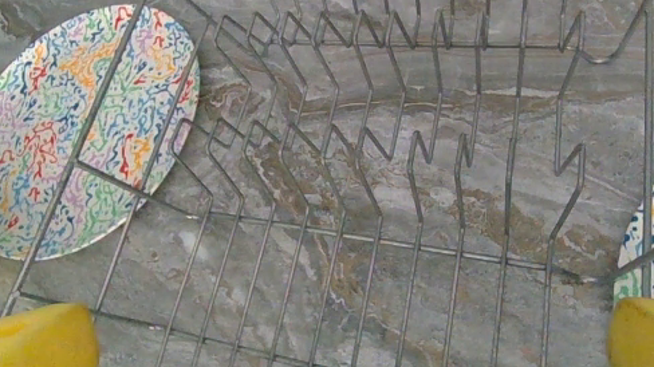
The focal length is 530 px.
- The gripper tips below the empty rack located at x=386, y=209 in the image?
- Yes.
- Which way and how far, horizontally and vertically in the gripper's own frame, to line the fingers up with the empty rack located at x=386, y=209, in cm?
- 3 cm to the right, 13 cm down.
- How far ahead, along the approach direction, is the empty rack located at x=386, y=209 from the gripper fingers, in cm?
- 23 cm.
